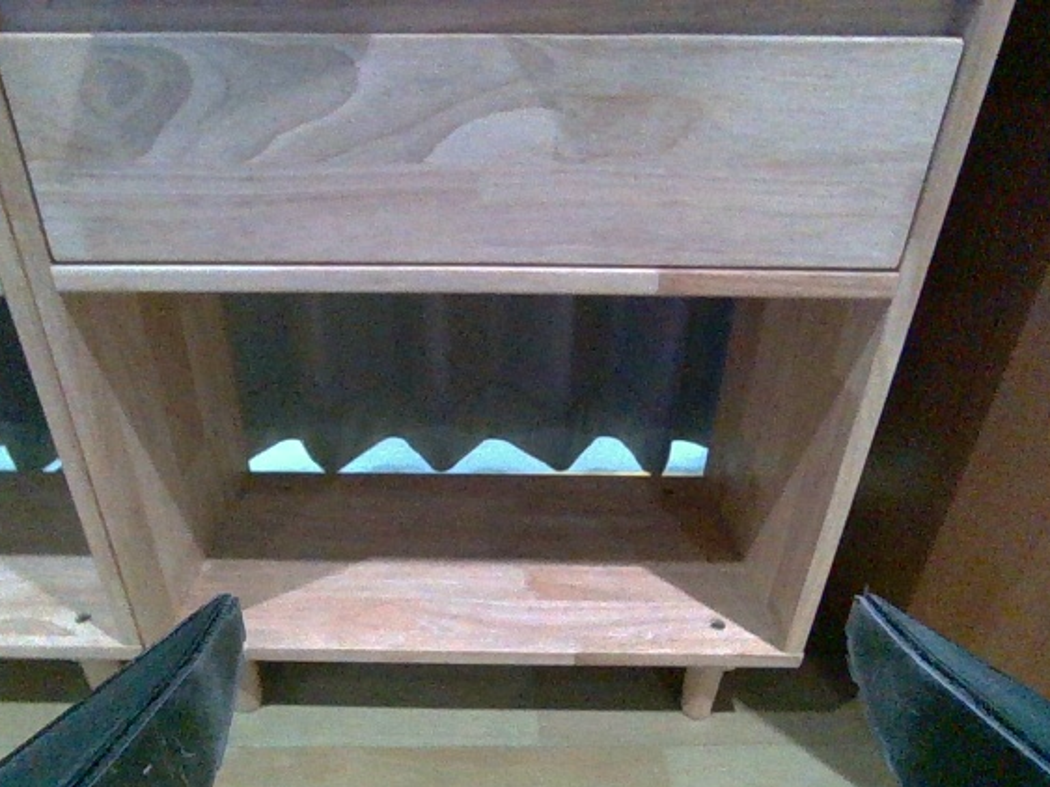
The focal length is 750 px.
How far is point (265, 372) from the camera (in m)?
0.844
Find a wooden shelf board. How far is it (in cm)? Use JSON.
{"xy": [567, 569], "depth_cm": 76.2}
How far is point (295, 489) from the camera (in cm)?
89.1
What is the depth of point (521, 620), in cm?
69.9
